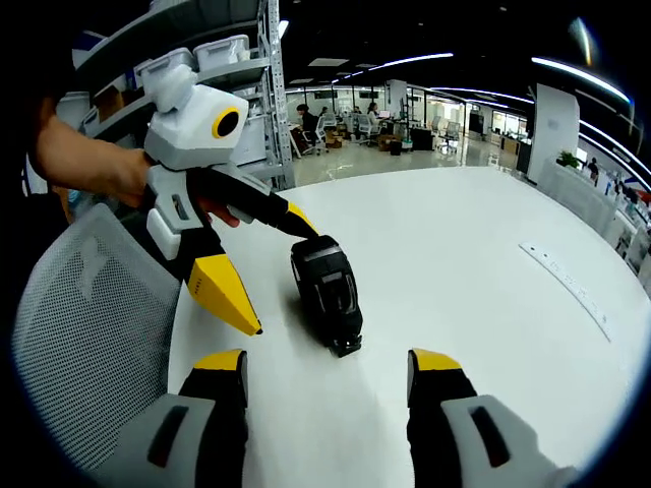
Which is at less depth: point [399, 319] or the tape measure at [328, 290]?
the tape measure at [328, 290]
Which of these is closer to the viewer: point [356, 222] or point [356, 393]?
point [356, 393]
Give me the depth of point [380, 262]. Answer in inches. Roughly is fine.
12 inches
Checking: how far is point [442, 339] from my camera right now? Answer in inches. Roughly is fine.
7 inches
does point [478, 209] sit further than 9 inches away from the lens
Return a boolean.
true
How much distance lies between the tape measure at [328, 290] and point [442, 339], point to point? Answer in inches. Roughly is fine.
5 inches
